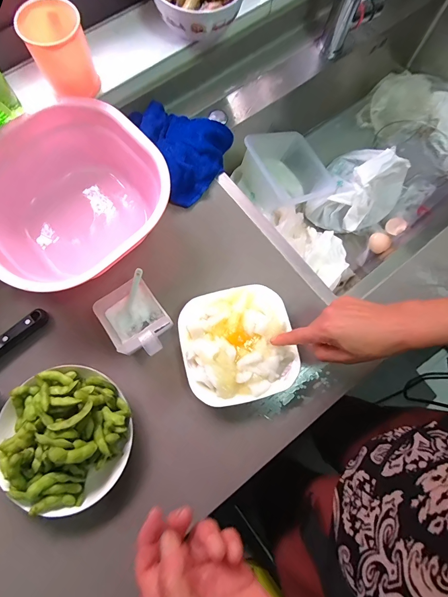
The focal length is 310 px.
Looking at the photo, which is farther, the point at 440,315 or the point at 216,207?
the point at 216,207

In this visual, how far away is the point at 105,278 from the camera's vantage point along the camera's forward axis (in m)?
0.499

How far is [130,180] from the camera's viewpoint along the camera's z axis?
505 mm

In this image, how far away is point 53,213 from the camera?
48.5 cm

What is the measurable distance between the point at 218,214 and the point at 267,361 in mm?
255

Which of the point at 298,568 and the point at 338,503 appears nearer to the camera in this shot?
the point at 338,503

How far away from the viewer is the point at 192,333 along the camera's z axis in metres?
0.440

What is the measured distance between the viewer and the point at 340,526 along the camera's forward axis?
1.085 ft

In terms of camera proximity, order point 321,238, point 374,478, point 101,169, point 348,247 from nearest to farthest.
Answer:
1. point 374,478
2. point 101,169
3. point 321,238
4. point 348,247

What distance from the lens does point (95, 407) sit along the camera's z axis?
0.402 meters

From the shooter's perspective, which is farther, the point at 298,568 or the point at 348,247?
the point at 348,247

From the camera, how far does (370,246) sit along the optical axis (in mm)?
682

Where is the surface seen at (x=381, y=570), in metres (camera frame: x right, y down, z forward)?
(0.122, 0.212, 0.252)

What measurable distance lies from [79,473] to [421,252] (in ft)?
1.953

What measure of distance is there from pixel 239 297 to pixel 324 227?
34.9 cm

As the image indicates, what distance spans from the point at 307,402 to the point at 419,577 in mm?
245

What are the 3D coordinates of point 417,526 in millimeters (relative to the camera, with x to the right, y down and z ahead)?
(146, 173, 246)

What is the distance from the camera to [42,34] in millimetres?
426

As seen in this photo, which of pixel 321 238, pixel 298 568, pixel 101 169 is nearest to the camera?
pixel 298 568

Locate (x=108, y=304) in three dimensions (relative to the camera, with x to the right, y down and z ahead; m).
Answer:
(-0.170, 0.008, 0.444)

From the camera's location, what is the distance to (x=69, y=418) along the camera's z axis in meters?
0.378

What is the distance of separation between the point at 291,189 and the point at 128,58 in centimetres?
40.6

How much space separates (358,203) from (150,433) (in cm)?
58.0
